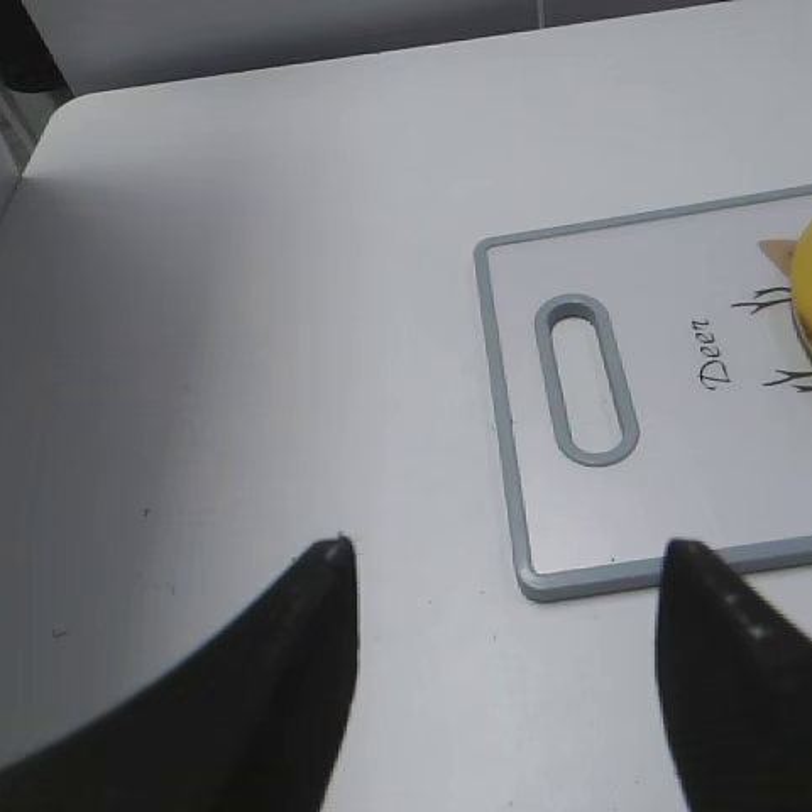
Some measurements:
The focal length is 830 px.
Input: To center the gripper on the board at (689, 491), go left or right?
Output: right
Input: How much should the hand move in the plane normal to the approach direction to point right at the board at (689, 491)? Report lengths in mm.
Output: 85 to the right, 103 down
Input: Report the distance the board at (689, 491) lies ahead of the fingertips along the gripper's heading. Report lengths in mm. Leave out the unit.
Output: 229
